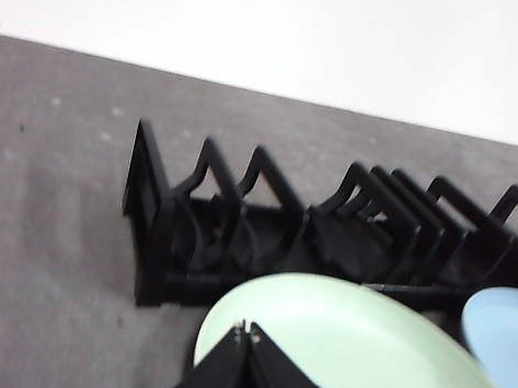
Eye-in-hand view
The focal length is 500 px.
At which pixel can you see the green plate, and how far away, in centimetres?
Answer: (370, 360), 34.4 centimetres
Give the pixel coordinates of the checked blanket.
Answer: not in this picture
